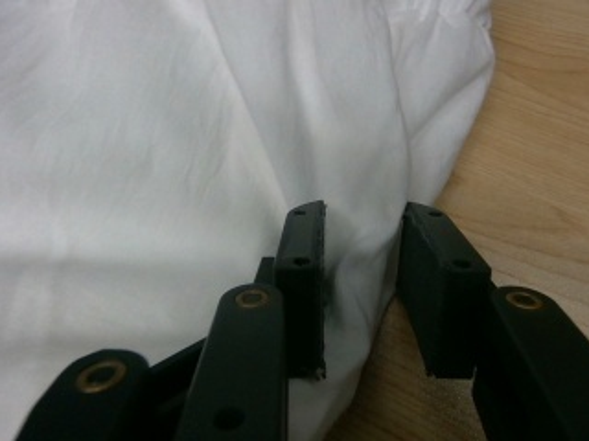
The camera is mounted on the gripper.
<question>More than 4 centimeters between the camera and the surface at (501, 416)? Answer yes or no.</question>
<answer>yes</answer>
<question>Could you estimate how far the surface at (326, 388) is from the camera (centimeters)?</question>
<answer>About 7.6 centimeters.</answer>
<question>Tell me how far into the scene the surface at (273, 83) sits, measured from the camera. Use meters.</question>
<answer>Close to 0.125 meters.</answer>
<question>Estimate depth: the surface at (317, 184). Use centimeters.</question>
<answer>Around 10.1 centimeters.</answer>
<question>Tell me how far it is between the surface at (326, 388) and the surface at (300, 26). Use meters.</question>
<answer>Somewhere around 0.122 meters.</answer>
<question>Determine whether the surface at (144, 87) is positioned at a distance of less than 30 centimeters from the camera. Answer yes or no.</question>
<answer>yes</answer>
